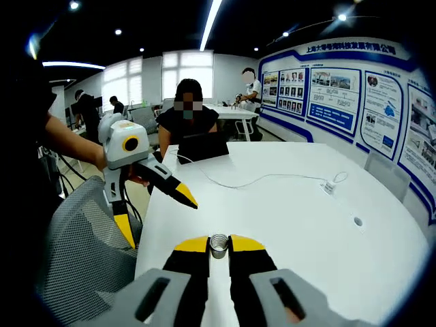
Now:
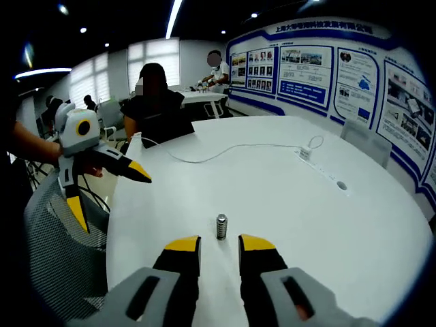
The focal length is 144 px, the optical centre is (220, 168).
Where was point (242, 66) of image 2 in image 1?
[274, 85]
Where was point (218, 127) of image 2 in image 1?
[252, 151]
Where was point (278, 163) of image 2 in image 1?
[305, 195]
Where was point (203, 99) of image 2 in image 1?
[235, 116]
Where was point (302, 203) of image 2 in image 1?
[321, 236]
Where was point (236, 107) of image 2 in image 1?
[265, 127]
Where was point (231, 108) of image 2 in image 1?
[261, 127]
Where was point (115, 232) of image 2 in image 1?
[147, 244]
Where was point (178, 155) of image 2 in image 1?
[214, 177]
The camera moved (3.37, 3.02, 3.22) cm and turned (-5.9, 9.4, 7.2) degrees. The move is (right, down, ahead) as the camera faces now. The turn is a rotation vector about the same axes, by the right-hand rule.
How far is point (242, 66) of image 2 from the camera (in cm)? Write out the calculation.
Match in image 1: (274, 85)
Lens distortion: too large to triangulate
Depth by eye ≈ 314.4 cm
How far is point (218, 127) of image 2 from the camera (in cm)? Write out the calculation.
Match in image 1: (252, 151)
Lens distortion: small
With the camera's turn undone = (252, 151) rotated by (5.9, -9.4, -7.2) degrees = (225, 134)
Disparity in x = 225 - 218 = 7 px, too small to triangulate
Depth by eye ≈ 66.6 cm
